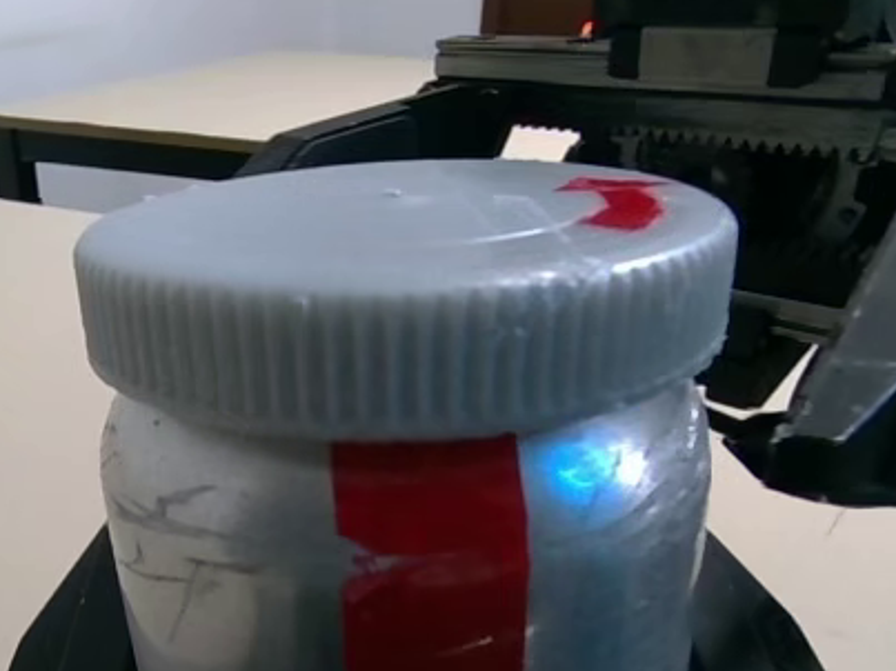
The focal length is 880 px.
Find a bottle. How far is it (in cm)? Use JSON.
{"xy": [405, 445], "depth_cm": 6.6}
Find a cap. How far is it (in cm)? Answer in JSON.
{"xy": [387, 301], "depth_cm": 6.0}
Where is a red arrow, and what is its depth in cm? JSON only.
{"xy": [628, 212], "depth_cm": 7.6}
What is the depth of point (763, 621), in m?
0.086
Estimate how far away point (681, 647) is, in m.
0.081
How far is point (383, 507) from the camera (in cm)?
6.6
